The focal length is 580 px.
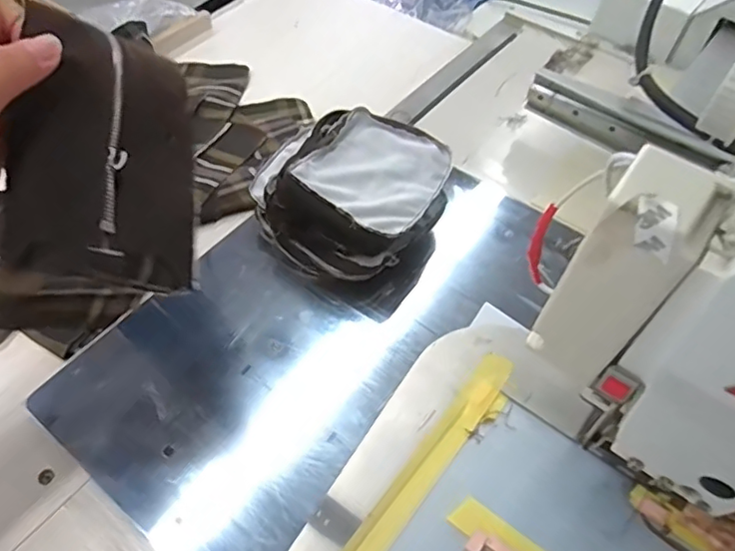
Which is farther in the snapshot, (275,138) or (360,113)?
(275,138)

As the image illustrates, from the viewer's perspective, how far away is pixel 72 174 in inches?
12.50

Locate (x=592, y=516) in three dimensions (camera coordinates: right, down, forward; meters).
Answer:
(0.159, 0.172, 0.421)

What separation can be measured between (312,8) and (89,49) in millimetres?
540

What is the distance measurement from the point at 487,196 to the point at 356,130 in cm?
16.3

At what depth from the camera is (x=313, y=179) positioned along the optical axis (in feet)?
1.654

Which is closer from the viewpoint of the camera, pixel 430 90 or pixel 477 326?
pixel 477 326

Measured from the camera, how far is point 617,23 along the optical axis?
77.6 centimetres

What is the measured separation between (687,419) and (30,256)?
0.356 m

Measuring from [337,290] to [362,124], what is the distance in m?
0.158

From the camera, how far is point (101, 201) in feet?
1.048

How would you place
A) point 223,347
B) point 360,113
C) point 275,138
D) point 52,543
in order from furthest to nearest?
point 275,138
point 360,113
point 223,347
point 52,543

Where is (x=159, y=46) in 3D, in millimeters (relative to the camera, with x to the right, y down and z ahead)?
(-274, -300, 756)

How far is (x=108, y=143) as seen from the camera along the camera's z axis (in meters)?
0.331

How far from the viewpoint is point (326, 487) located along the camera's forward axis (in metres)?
0.419

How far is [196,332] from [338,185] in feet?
0.582

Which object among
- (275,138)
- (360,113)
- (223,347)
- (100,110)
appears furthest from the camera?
(275,138)

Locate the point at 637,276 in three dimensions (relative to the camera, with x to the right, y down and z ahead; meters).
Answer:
(0.121, 0.001, 0.273)

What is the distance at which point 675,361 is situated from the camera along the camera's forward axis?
0.286 m

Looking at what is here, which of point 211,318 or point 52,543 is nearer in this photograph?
point 52,543

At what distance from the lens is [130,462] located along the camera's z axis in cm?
42.8

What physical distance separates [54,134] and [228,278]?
0.753 ft

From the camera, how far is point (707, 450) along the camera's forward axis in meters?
0.314
